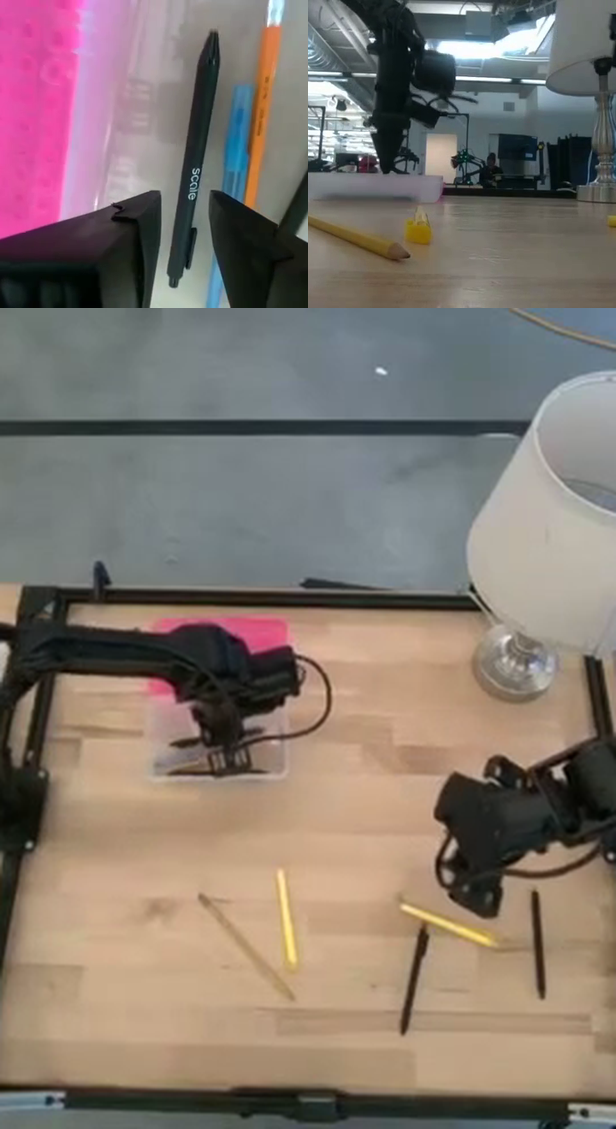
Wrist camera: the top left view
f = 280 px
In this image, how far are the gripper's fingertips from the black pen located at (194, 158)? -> 4 cm
